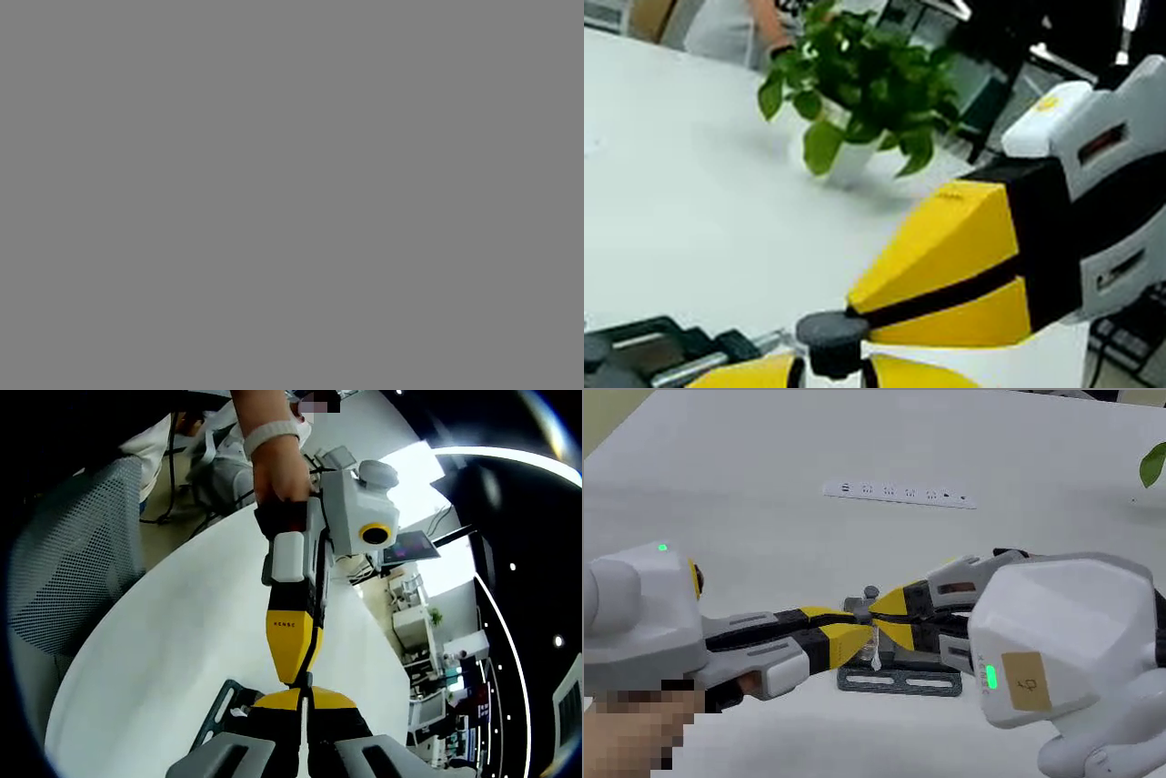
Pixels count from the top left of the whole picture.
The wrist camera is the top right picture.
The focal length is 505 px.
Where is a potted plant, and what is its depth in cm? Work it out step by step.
Location: (869, 89)
Endpoints: (824, 177), (896, 29)
Apparent size = sqrt((896 - 824)^2 + (177 - 29)^2) = 165 px
Real size ≈ 26.3 cm
Distance from the camera = focal length * real size / apparent size = 505 * 26.3 / 165 = 80.5 cm
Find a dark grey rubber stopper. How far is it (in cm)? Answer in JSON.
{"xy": [831, 336], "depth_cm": 11.2}
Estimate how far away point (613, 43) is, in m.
1.06
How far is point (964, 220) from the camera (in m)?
0.12
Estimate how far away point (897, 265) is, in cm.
12.1
